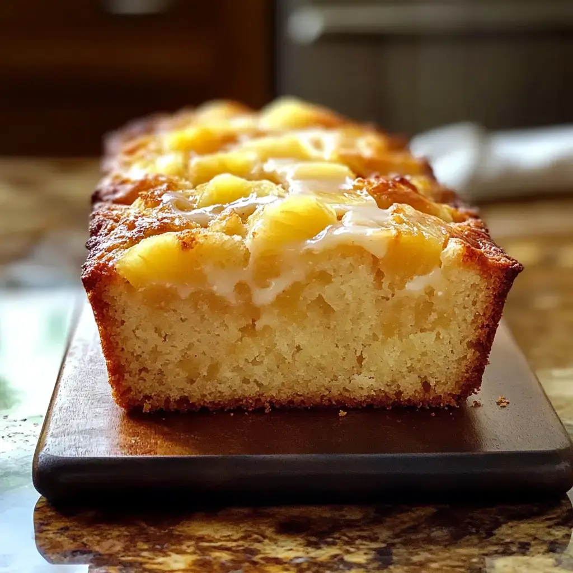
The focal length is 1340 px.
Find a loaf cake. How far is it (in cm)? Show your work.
Pixel: (285, 267)
Edges: (93, 233), (502, 305)
Apparent size = √((502 − 93)² + (305 − 233)²) = 415 px
Real size ≈ 11.4 cm
Distance = focal length × real size ÷ apparent size = 1340 × 11.4 ÷ 415 = 36.8 cm
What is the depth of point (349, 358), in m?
0.37
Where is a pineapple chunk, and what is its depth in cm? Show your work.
Pixel: (181, 258)
Edges: (115, 267), (244, 248)
Apparent size = √((244 − 115)² + (267 − 248)²) = 130 px
Real size ≈ 3.5 cm
Distance = focal length × real size ÷ apparent size = 1340 × 3.5 ÷ 130 = 36.1 cm
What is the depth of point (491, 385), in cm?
38.3
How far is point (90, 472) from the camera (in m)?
0.34
